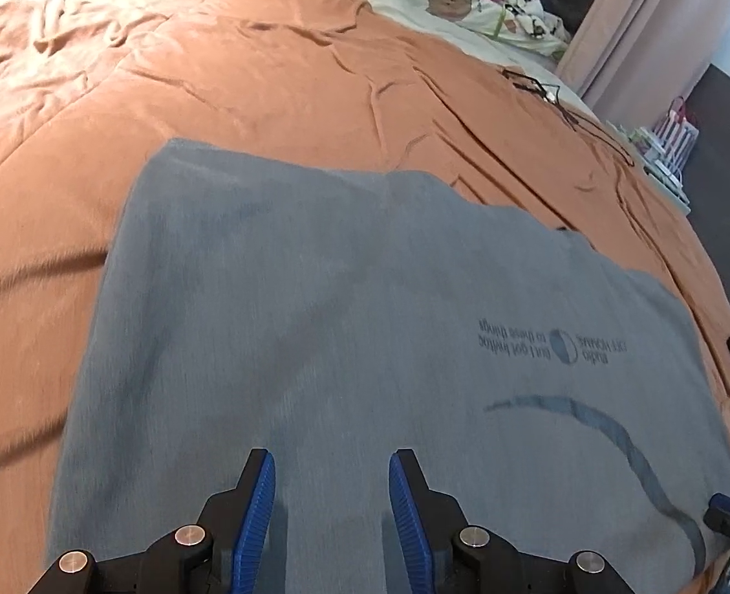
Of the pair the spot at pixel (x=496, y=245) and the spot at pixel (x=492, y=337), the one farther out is the spot at pixel (x=496, y=245).
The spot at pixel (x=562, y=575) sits 6.0 centimetres from the camera.
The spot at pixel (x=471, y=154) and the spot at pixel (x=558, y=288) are 20.4 centimetres apart.
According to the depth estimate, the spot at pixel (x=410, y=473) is 9.9 centimetres from the camera.
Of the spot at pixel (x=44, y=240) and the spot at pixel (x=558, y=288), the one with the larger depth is the spot at pixel (x=558, y=288).
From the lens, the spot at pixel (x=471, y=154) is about 42.9 centimetres away.
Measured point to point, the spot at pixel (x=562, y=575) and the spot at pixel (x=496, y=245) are 26.4 centimetres apart.
